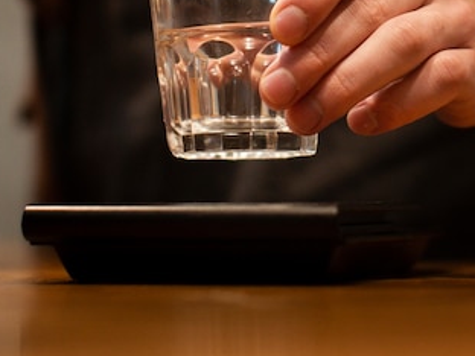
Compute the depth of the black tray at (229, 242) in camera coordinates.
0.893 m.

